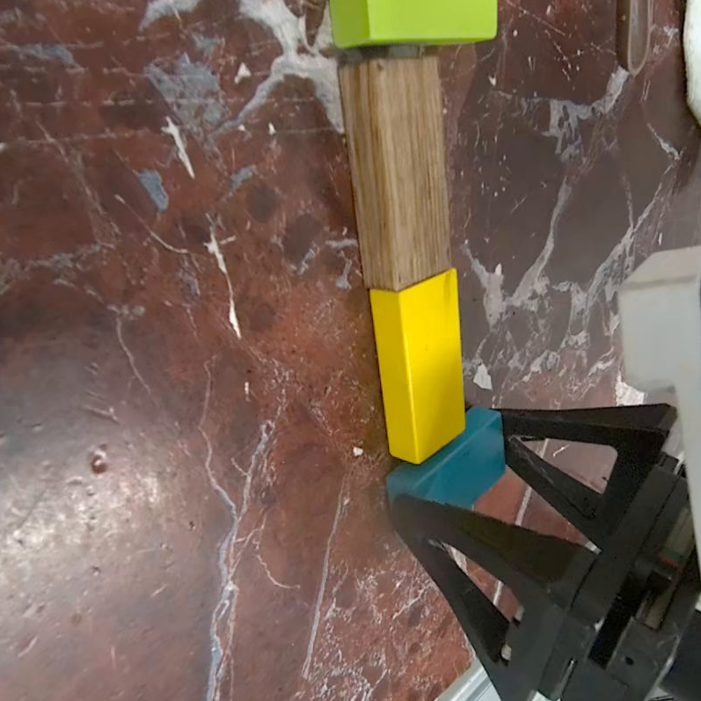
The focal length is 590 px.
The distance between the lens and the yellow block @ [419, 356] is 8 in.
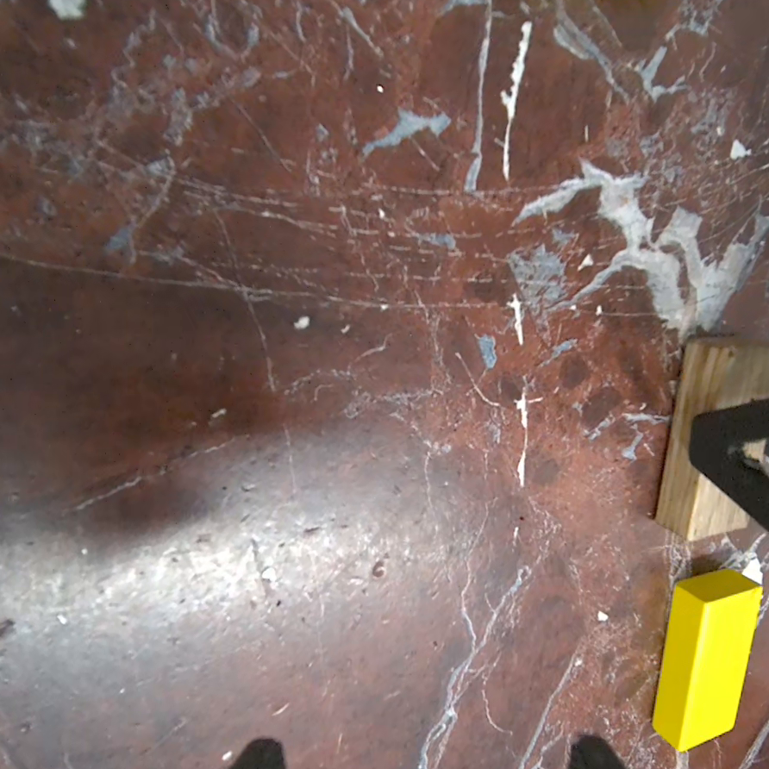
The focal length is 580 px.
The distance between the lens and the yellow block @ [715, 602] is 8 in.
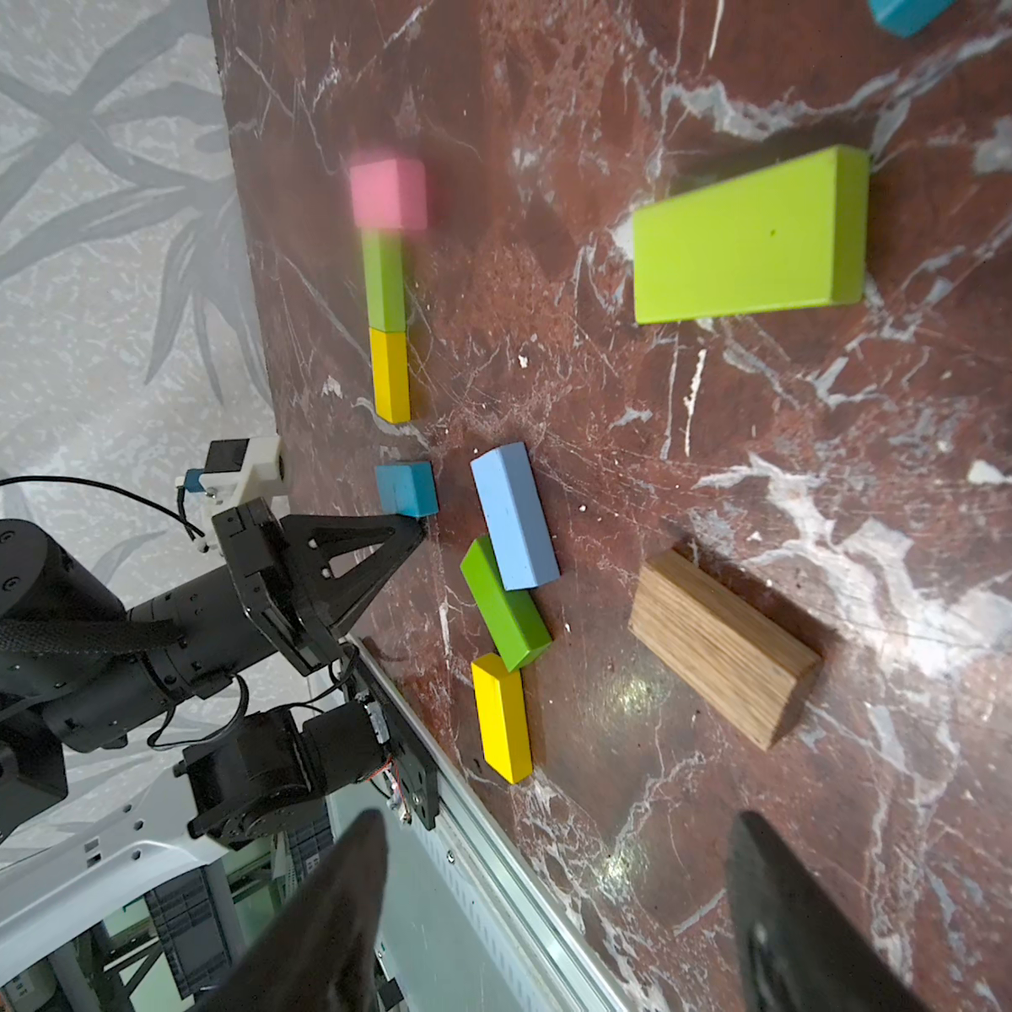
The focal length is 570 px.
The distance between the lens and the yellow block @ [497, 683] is 12 in.
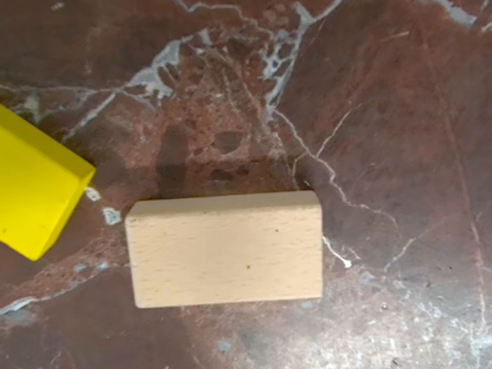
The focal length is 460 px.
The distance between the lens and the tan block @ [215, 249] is 6 in.
